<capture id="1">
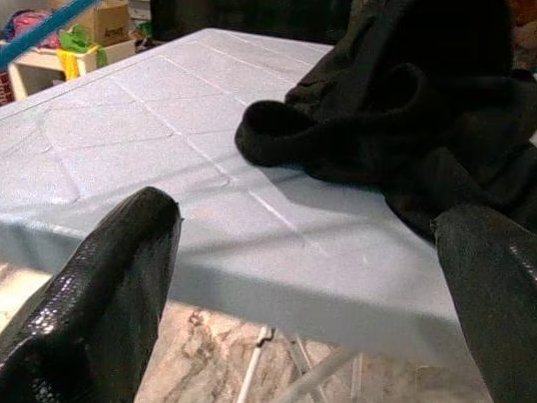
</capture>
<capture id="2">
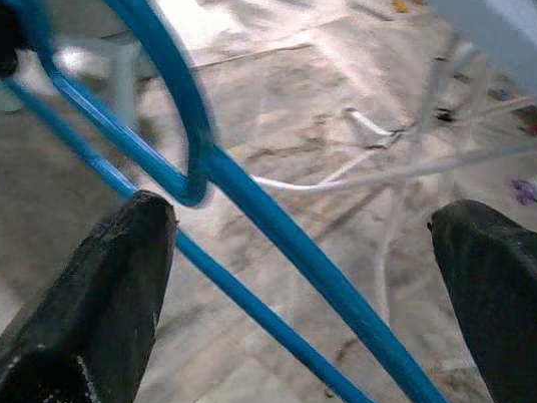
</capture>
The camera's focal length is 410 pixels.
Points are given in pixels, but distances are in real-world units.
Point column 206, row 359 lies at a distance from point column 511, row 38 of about 29.2 in.
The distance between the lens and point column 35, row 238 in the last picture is 33.0 in.
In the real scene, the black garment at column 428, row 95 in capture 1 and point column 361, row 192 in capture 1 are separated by 3.2 in, point to point.
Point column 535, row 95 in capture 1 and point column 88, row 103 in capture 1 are 15.6 in apart.
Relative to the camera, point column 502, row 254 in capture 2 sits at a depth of 2.8 in.
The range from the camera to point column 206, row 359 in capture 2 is 32.6 in.
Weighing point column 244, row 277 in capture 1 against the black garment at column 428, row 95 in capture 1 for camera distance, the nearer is point column 244, row 277 in capture 1.
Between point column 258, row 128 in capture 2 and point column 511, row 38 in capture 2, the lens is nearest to point column 511, row 38 in capture 2.
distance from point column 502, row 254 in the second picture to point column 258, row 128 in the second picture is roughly 44.7 in
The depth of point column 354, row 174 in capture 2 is 48.2 in.
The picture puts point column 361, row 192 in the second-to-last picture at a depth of 11.8 in.
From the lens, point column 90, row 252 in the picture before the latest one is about 2.7 in away.
